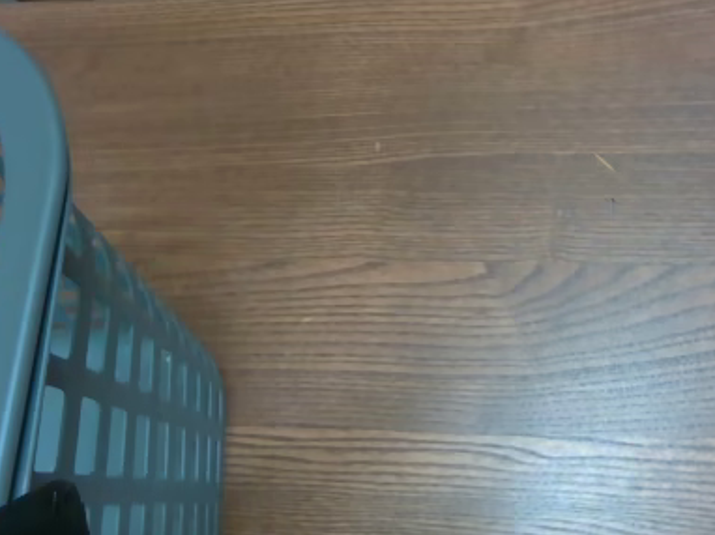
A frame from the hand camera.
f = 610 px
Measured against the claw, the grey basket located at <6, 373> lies left.
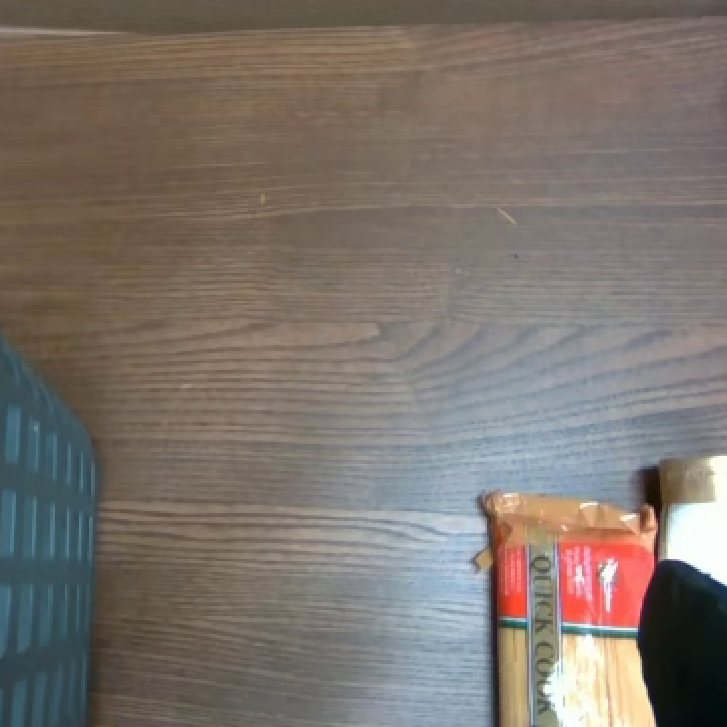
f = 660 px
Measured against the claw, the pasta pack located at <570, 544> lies right.
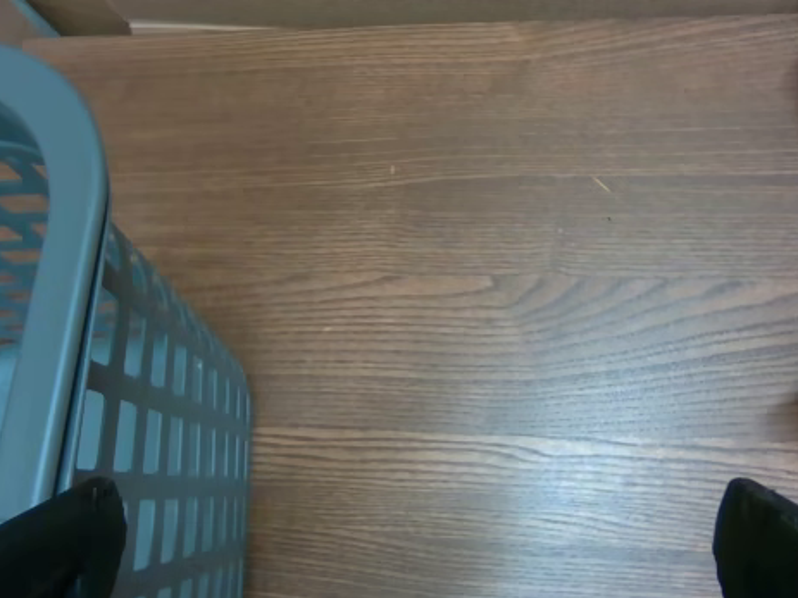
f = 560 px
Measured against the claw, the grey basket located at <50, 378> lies left.
